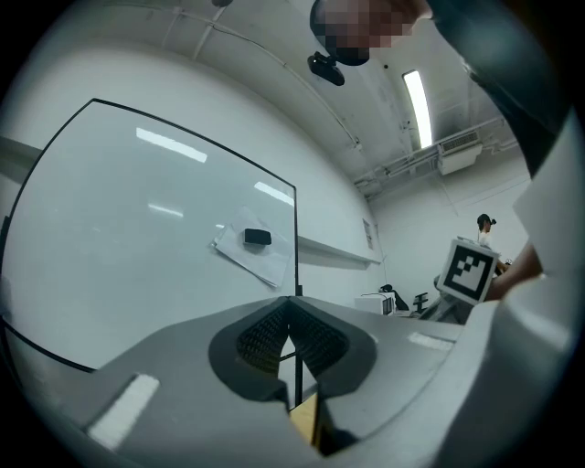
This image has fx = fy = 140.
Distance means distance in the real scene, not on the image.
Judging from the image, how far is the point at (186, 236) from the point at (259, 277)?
29.1 centimeters.
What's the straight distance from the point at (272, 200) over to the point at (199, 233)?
37.8 centimeters.
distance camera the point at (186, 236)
36.2 centimeters.
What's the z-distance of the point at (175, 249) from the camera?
33.1 centimeters.
